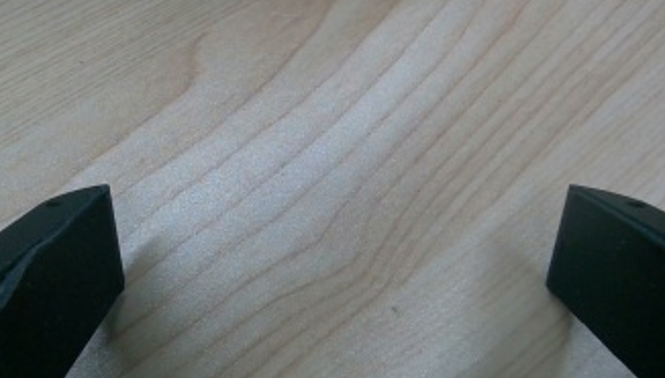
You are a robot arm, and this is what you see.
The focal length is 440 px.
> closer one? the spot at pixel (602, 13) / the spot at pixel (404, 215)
The spot at pixel (404, 215)
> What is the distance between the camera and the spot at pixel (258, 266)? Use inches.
Roughly 4 in
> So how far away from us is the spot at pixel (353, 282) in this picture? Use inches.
Roughly 4 in
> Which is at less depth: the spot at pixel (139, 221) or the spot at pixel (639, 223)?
The spot at pixel (639, 223)
